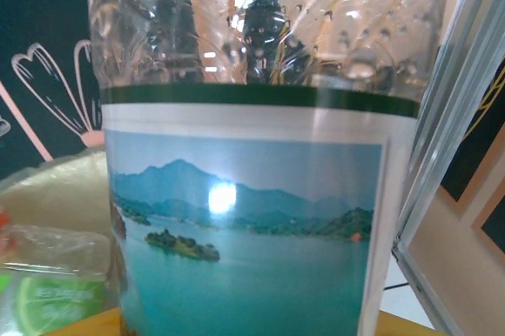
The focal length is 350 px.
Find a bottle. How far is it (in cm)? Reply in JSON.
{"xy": [261, 98], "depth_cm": 4.5}
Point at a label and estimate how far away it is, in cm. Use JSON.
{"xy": [256, 193], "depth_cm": 4.6}
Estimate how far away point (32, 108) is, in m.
0.322
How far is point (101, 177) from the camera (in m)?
0.271
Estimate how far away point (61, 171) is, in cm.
26.0
